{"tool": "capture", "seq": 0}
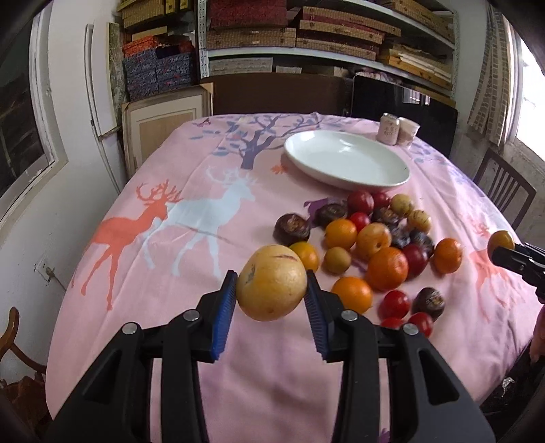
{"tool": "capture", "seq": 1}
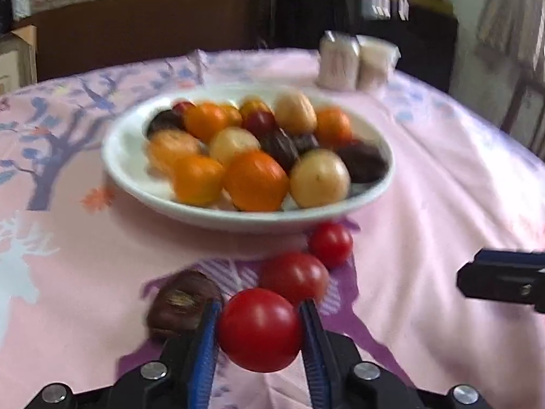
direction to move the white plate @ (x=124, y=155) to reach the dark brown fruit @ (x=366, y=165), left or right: right
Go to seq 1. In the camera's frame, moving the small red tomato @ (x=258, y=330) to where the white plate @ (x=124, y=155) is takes 11.5 centimeters left, 9.5 centimeters up and 16.0 centimeters forward.
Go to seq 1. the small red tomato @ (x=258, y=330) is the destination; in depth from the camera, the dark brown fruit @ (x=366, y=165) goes closer
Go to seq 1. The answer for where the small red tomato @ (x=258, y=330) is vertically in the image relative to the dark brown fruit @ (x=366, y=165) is down.
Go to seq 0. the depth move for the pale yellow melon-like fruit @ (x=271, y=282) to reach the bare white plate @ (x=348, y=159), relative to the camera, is farther
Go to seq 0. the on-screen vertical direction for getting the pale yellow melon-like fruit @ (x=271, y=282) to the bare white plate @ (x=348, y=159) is up
